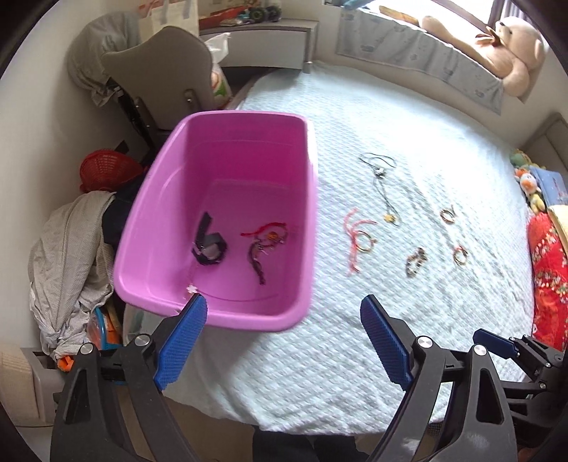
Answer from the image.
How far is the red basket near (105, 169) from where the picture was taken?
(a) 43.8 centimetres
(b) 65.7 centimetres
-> b
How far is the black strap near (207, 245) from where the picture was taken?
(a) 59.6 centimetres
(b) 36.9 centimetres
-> b
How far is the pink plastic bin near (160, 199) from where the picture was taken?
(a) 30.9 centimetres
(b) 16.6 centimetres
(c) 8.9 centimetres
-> a
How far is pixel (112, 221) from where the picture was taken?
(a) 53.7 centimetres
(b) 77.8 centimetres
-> a
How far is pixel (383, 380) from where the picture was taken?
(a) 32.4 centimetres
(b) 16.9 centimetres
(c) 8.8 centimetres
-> a
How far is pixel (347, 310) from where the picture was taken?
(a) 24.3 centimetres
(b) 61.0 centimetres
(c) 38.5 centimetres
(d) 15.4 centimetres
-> c
